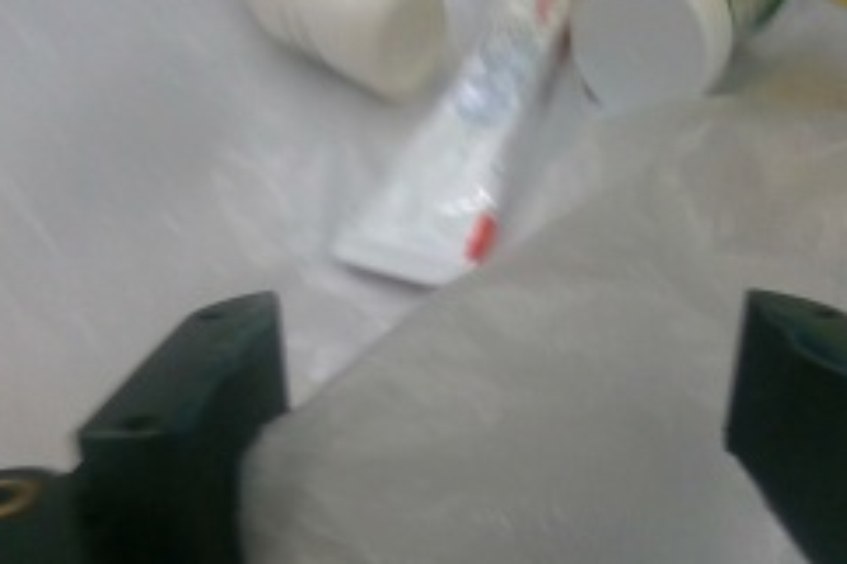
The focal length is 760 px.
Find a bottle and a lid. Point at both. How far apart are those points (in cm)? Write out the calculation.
Bottle: at (362, 19), depth ≈ 19.9 cm
Lid: at (659, 50), depth ≈ 20.2 cm
Difference in the image plane ≈ 7.9 cm
Depth difference = 20.2 − 19.9 = 0.3 cm
Total distance = √(difference in the image plane² + depth difference²) = √(7.9² + 0.3²) = 7.9 cm
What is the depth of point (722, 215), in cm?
18.0
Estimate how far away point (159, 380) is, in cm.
8.3
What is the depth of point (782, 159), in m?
0.19
